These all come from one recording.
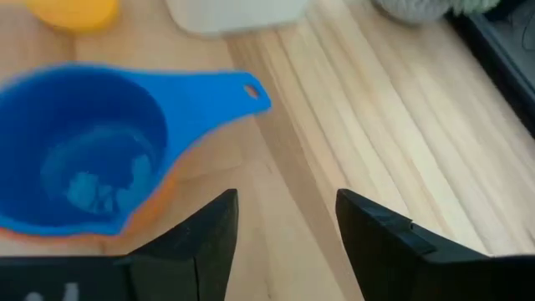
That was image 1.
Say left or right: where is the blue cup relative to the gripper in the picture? Left.
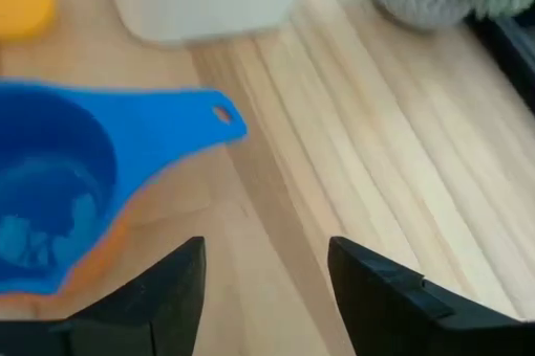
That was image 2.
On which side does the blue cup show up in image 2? Left.
